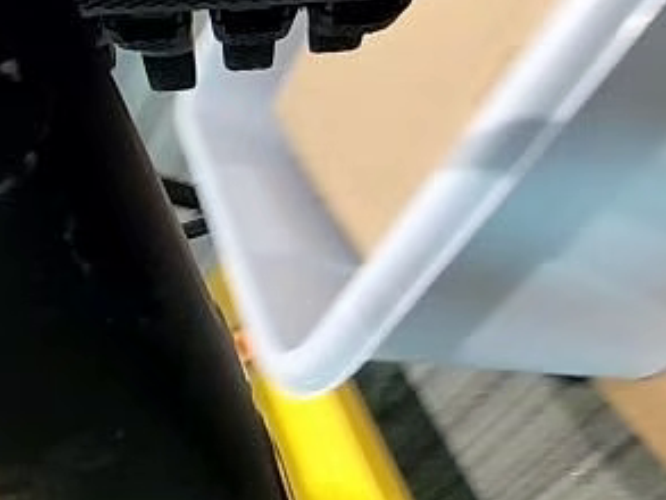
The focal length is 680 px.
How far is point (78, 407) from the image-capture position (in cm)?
6.1

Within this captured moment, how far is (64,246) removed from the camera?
5.4cm

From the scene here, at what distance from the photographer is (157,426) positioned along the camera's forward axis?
6.6cm

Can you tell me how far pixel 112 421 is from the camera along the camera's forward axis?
63mm

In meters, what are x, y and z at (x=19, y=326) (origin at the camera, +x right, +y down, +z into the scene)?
(-0.027, 0.007, 0.055)

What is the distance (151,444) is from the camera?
0.07m

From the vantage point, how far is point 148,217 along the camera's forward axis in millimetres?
63

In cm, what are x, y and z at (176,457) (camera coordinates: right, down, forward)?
(-1.6, 2.1, 6.9)

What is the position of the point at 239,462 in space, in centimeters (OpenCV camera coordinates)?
(-1.0, 2.4, 7.6)

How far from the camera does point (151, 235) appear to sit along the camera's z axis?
0.206ft

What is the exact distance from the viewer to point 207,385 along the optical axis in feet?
0.23

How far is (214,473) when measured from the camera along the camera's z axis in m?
0.07

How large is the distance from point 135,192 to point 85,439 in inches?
0.97
